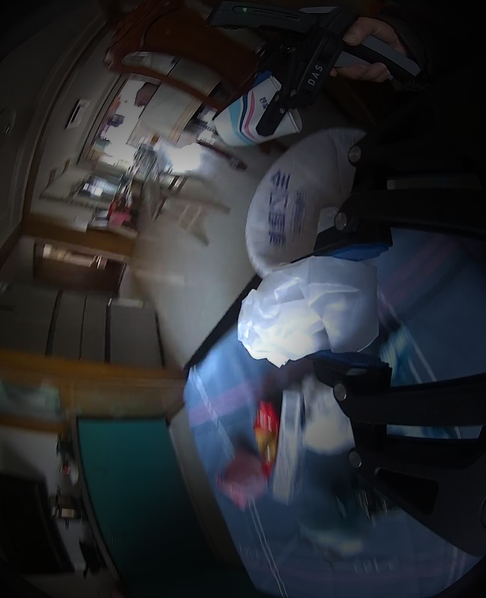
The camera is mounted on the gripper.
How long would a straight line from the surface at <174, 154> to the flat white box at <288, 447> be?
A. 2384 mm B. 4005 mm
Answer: B. 4005 mm
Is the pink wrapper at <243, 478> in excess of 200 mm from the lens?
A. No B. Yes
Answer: B. Yes
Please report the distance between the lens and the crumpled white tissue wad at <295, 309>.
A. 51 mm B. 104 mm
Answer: B. 104 mm
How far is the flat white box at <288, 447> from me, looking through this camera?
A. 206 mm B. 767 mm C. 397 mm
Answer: A. 206 mm
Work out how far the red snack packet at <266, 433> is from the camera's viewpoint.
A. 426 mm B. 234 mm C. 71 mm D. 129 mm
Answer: B. 234 mm
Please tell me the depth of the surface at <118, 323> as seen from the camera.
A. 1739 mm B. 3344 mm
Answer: A. 1739 mm
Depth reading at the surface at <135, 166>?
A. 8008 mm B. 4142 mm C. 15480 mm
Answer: B. 4142 mm
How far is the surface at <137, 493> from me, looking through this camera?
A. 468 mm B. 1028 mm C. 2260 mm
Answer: B. 1028 mm
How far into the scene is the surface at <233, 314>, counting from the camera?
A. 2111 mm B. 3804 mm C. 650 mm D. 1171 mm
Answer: D. 1171 mm
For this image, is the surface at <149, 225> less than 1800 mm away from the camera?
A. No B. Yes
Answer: A. No
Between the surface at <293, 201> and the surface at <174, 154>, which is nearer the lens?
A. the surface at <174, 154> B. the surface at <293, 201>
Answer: B. the surface at <293, 201>
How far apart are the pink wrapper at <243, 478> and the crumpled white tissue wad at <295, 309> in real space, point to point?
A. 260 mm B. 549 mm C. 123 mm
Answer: A. 260 mm
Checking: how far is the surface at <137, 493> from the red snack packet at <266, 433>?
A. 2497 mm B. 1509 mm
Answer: B. 1509 mm
